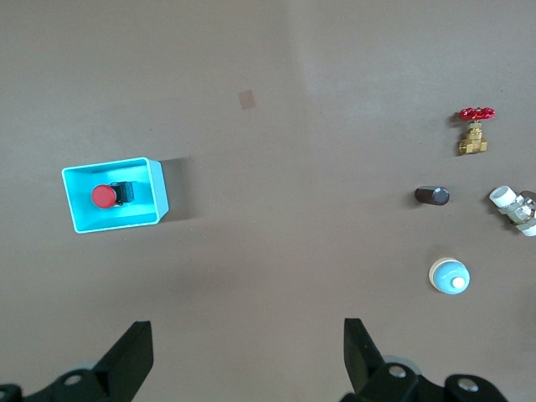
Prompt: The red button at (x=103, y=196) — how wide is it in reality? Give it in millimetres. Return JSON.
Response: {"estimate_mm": 39}

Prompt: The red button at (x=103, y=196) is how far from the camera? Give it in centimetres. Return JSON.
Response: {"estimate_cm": 51.3}

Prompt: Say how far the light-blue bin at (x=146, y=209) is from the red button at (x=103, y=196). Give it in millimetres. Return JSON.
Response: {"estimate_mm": 92}

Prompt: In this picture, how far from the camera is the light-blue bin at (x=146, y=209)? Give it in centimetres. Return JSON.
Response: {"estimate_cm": 59.4}

